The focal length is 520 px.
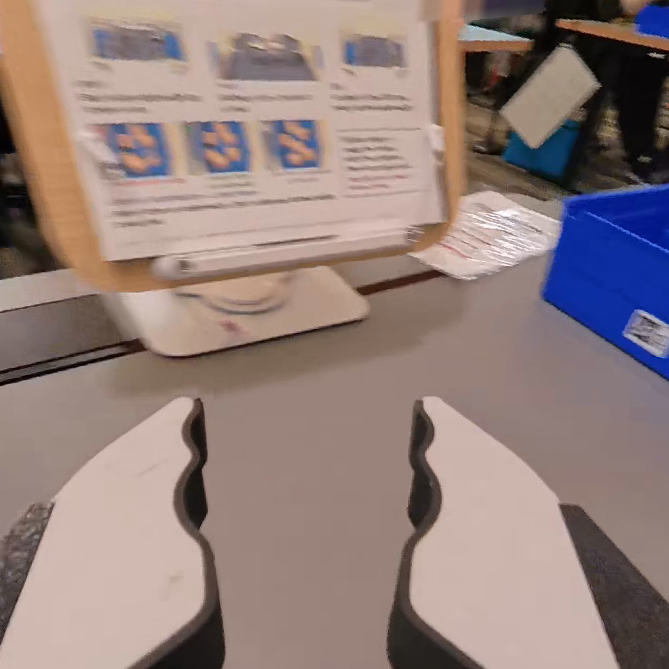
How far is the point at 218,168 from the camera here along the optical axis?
39.2 cm

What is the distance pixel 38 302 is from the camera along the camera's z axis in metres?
0.50

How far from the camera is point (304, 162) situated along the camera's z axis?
42.3cm

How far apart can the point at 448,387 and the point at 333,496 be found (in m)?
0.17

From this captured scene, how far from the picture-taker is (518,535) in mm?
80

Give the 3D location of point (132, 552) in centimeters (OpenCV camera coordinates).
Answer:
(-3.1, 3.4, 7.3)

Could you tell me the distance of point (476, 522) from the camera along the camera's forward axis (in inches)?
3.24

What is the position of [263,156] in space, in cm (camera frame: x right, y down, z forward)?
(-5.3, -12.1, 40.7)

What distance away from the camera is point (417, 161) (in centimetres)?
47.2

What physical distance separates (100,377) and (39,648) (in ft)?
1.29

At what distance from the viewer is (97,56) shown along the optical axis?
0.35 metres

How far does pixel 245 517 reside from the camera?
0.32 metres

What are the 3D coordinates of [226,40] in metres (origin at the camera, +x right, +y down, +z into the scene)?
(-0.073, -0.188, 0.393)

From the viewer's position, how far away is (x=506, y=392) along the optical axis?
46.1cm
